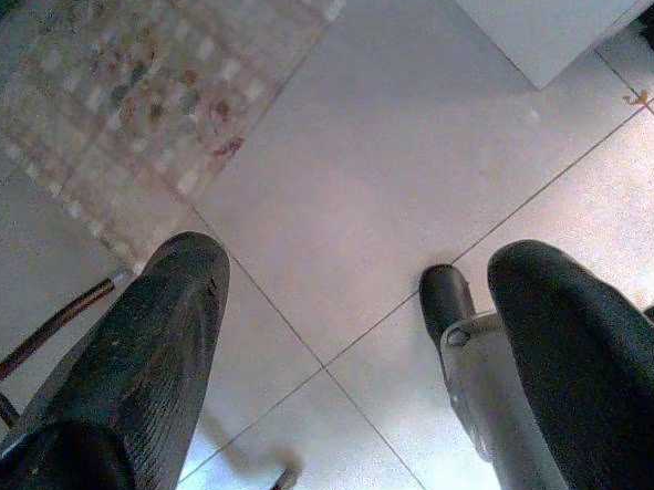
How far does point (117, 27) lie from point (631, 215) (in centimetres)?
79.2

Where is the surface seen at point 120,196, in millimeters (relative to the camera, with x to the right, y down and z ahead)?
(-330, -78, 721)

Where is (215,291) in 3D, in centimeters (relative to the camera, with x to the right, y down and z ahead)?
(-2.2, 0.9, 8.8)

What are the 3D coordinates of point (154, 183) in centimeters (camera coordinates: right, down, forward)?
(-27.0, -9.7, 70.7)

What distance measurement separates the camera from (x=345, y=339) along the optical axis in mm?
661

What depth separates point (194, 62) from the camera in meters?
0.677

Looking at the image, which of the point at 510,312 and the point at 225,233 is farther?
the point at 225,233

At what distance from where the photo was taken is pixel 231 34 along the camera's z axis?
2.174 ft

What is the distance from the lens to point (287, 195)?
66.4cm

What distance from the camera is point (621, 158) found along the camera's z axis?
0.578 m

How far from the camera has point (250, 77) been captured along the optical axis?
2.173ft

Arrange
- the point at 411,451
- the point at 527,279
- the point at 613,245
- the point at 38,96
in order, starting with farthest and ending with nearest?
the point at 38,96 > the point at 411,451 > the point at 613,245 > the point at 527,279

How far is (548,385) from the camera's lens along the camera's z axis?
0.079 metres

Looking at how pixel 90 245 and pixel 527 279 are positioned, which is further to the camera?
pixel 90 245

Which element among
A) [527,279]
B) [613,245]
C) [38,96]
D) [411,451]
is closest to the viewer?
[527,279]

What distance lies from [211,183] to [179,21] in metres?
0.249

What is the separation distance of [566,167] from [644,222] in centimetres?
12.3

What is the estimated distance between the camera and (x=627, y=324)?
6.6 centimetres

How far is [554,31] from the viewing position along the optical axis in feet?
1.520

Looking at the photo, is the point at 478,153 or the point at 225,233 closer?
the point at 478,153

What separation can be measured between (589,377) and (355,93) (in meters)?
0.612

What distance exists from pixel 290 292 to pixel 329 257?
0.079 m

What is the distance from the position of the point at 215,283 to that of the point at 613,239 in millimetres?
638
